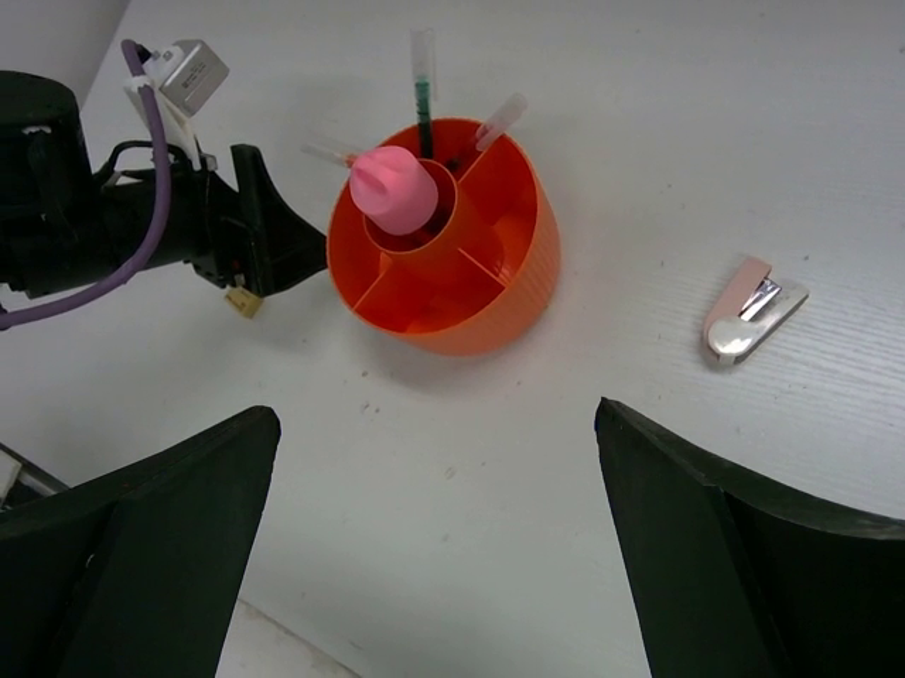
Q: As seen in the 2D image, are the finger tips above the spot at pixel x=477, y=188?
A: no
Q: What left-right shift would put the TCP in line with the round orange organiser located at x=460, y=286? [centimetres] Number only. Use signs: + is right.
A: 1.0
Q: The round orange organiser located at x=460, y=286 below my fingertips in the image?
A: no
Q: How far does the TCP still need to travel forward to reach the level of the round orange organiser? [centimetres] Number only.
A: 19.1
